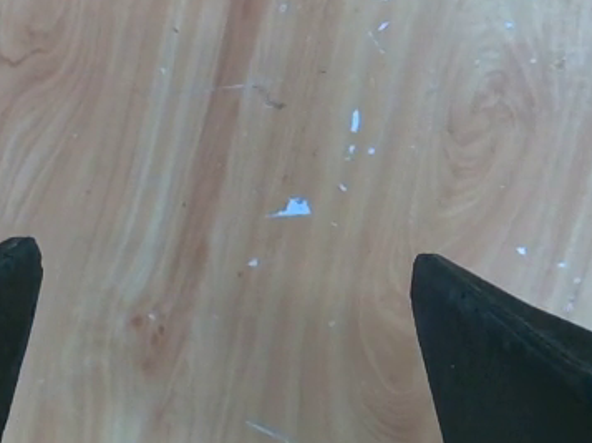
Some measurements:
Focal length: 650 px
<question>What is the distance between the camera and the spot at pixel 63,384? A rough figure will do. Don't use digits.</question>
<answer>two hundred eighty-seven millimetres</answer>
<question>Along the viewing direction, how far away is the spot at pixel 485,389? A rough figure will do. Don't use digits.</question>
<answer>one hundred thirteen millimetres</answer>
<question>What's the z-distance of the spot at pixel 141,98 from the camera? A rough figure will do. Don't use digits.</question>
<answer>two hundred seventy millimetres</answer>
<question>Distance from camera to the spot at pixel 101,20: does it exceed 100 millimetres?</question>
<answer>yes</answer>
<question>Check if the spot at pixel 450,165 is closer to camera than the spot at pixel 29,292.</question>
<answer>no</answer>
<question>Q: distance between the spot at pixel 101,20 and the spot at pixel 29,292? A rough figure will do. Don't use digits.</question>
<answer>one hundred sixty-nine millimetres</answer>
<question>Based on this photo, what's the distance between the spot at pixel 141,98 and the spot at pixel 415,379? A rough figure will do. Don't use digits.</question>
<answer>one hundred sixty millimetres</answer>
<question>Depth reading at the spot at pixel 415,379? A rough figure will do. Don't use digits.</question>
<answer>two hundred sixty-two millimetres</answer>
